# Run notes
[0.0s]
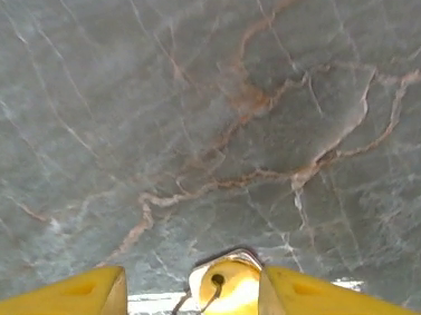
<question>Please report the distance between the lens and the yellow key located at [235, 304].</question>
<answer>5.4 inches</answer>
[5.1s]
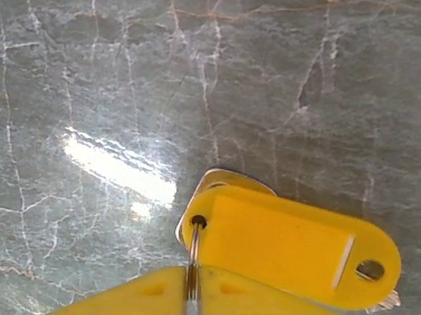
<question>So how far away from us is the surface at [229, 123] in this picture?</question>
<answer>3.9 inches</answer>
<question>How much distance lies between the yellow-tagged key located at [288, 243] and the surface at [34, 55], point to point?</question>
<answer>2.9 inches</answer>
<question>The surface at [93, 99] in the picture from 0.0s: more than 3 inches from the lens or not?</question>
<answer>yes</answer>
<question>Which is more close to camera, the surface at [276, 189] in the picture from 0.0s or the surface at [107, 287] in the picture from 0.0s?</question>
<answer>the surface at [107, 287] in the picture from 0.0s</answer>
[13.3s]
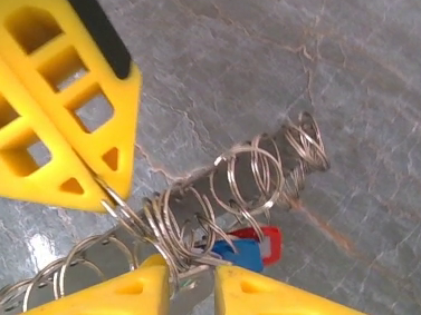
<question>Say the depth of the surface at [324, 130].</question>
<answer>10.4 inches</answer>
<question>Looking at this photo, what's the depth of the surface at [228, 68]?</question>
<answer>11.6 inches</answer>
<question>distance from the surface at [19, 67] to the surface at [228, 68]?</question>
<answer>8.1 inches</answer>
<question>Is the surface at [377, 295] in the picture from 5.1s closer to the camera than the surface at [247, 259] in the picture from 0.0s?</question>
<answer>yes</answer>
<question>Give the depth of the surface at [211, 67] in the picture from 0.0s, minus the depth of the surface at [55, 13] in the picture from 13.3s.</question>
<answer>1.2 inches</answer>
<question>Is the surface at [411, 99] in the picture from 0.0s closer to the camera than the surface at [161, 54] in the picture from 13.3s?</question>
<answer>yes</answer>
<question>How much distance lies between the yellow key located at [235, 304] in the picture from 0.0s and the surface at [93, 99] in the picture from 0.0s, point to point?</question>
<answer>3.1 inches</answer>
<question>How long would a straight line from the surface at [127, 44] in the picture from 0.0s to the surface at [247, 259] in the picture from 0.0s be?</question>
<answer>3.0 inches</answer>
